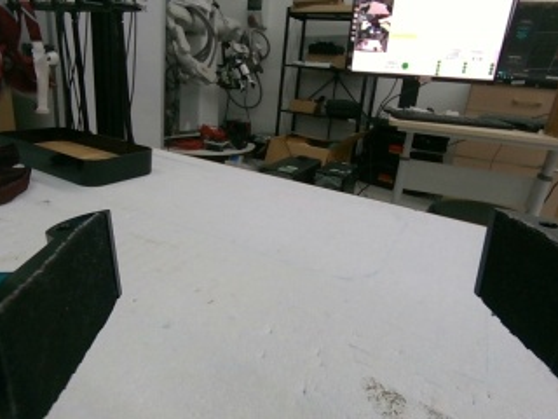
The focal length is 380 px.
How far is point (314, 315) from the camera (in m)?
0.224
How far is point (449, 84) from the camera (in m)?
2.704
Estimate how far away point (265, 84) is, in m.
3.361
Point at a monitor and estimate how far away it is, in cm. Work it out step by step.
Position in the image: (417, 39)
Edges: (351, 41), (503, 41)
Apparent span = 503 - 351 = 152 px
Real span: about 58.2 cm
Distance = focal length * real span / apparent span = 380 * 58.2 / 152 = 145.5 cm
